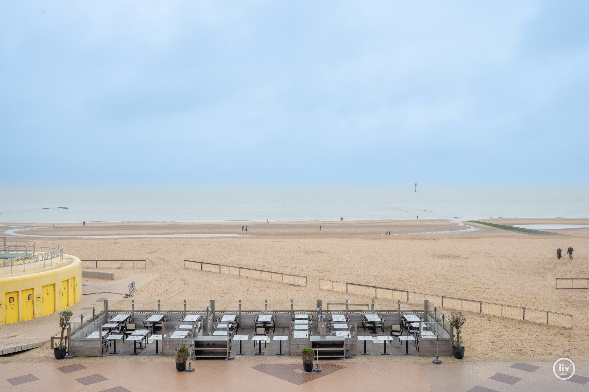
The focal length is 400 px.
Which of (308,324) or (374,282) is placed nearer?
(308,324)

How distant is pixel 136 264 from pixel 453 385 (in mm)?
26334

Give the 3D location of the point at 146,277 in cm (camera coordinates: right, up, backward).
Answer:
(-1009, -556, -2736)

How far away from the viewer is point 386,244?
4219 centimetres

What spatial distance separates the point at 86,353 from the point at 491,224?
67214mm

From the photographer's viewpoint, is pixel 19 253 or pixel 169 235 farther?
pixel 169 235

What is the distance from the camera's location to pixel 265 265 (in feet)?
103

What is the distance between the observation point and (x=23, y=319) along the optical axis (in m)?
17.7

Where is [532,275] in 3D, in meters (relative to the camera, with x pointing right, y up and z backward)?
(16.22, -5.46, -27.31)

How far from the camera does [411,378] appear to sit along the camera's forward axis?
1166cm

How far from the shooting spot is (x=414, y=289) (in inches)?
957

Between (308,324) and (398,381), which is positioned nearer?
(398,381)

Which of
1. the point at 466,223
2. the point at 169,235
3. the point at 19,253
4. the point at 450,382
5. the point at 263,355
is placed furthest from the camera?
the point at 466,223

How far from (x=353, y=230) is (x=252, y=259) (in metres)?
31.0

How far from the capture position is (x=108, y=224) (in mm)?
76000

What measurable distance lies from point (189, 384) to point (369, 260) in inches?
928

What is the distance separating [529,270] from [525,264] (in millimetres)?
2313

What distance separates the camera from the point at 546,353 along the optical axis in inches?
553

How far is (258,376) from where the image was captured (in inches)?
467

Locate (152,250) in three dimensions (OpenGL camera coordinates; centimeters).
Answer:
(-1349, -522, -3812)

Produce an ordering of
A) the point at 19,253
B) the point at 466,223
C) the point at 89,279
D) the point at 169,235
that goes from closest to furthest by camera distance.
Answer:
the point at 19,253
the point at 89,279
the point at 169,235
the point at 466,223

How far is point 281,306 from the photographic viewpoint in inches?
658

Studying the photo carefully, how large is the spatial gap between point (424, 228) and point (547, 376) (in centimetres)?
5537
